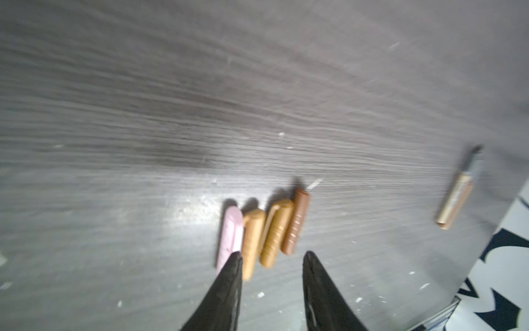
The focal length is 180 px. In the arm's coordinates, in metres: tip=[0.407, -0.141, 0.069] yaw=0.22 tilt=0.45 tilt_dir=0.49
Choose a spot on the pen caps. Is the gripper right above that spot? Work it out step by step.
Pen caps: pixel (277, 235)
Where the gripper would land: (242, 212)
Offset right in the image ≈ 0.027 m
Offset up in the image ≈ -0.026 m
Image right, in the arm's axes = (cos(yaw), sin(yaw)) = (cos(0.22), sin(0.22)) = (0.976, 0.218)
Image up, in the arm's axes = (-sin(yaw), cos(yaw)) = (-0.218, 0.976)
Move = offset right × image right + offset up × image up = 0.027 × (0.976, 0.218) + (-0.026) × (-0.218, 0.976) = (0.032, -0.019) m
New position = tip + move = (0.407, -0.141) + (0.032, -0.019) = (0.439, -0.160) m
Length of the move = √(0.032² + (-0.019)²) = 0.037 m
Lined up (within 0.02 m)? 0.037 ≥ 0.02, so no
